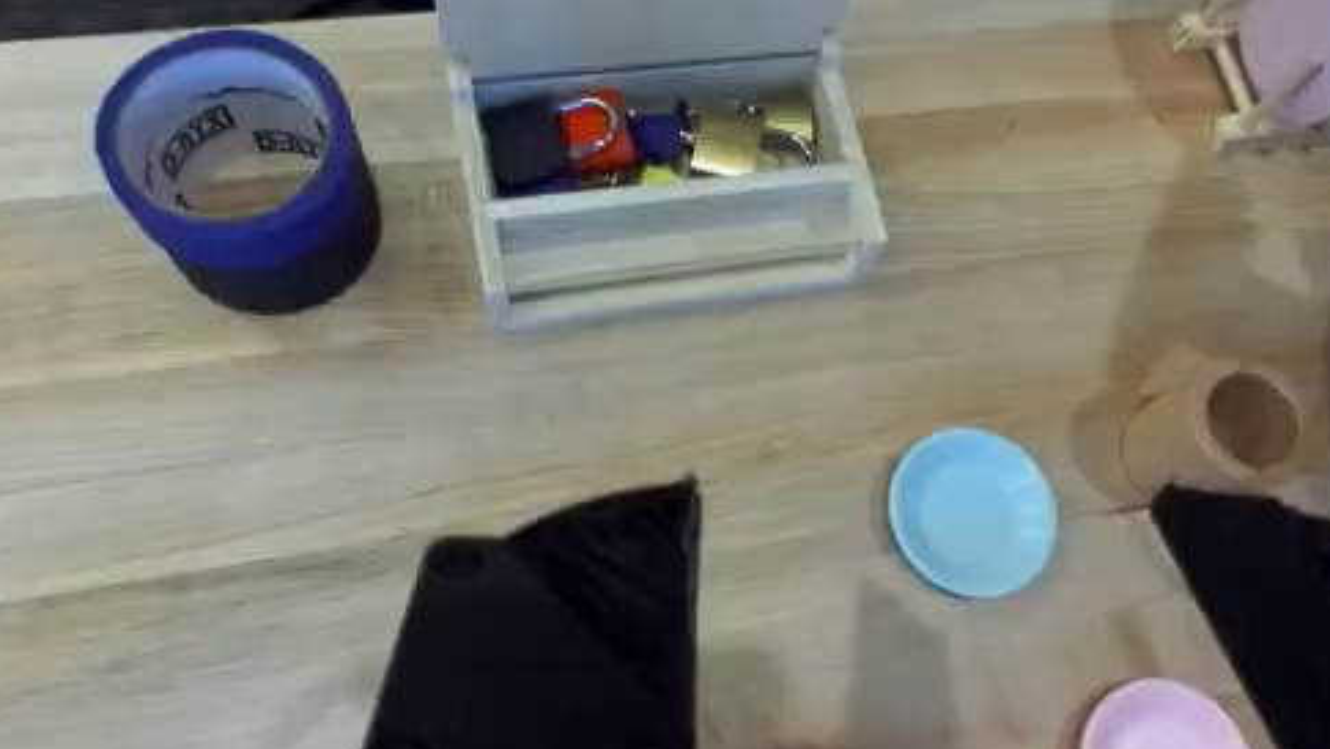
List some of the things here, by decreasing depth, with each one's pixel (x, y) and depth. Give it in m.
- padlock: [788, 116]; 0.495 m
- padlock: [659, 135]; 0.479 m
- padlock: [728, 141]; 0.479 m
- wooden cup: [1229, 426]; 0.469 m
- padlock: [593, 127]; 0.463 m
- light blue plate: [974, 517]; 0.462 m
- padlock: [525, 141]; 0.459 m
- blue tape roll: [196, 105]; 0.422 m

